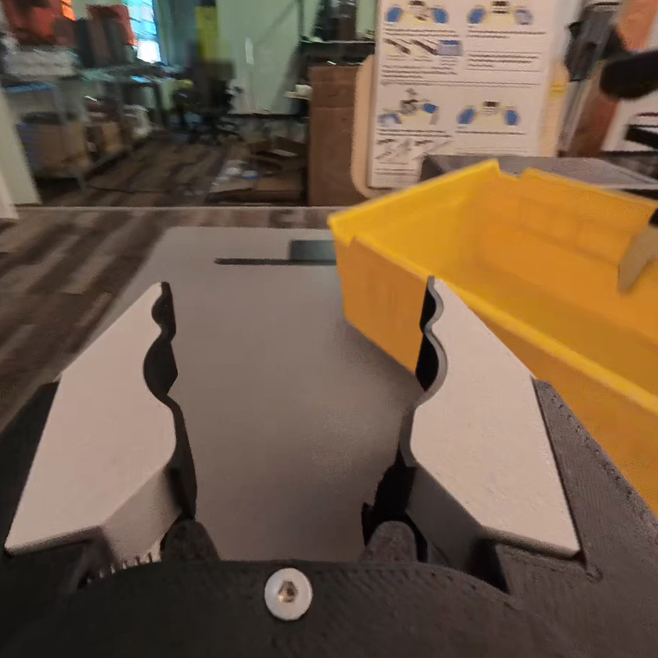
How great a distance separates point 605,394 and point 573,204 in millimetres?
223

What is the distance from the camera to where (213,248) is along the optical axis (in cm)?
79.0

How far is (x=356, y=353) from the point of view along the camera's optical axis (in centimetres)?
54.8

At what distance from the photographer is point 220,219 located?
2.868 metres

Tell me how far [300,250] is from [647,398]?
2.190 feet

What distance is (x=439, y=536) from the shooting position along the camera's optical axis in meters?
0.071

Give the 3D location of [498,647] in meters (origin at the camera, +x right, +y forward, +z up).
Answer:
(0.019, 0.049, -0.036)

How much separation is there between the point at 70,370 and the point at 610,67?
1.349 feet

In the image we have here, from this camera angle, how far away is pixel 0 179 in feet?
8.567

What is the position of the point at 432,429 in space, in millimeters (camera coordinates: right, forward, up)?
(19, 79, -19)

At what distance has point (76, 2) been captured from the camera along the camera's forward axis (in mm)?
4090

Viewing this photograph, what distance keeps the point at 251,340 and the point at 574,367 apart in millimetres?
414

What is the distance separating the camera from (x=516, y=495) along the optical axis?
69 mm

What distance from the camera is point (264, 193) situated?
10.109 feet

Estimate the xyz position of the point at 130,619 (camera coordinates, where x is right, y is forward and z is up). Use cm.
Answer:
(-2.4, 4.8, -3.5)

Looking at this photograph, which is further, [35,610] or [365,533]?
[365,533]

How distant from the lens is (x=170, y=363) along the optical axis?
0.345ft

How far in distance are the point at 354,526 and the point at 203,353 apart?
0.291 metres

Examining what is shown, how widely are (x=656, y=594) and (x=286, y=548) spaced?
32.3 centimetres
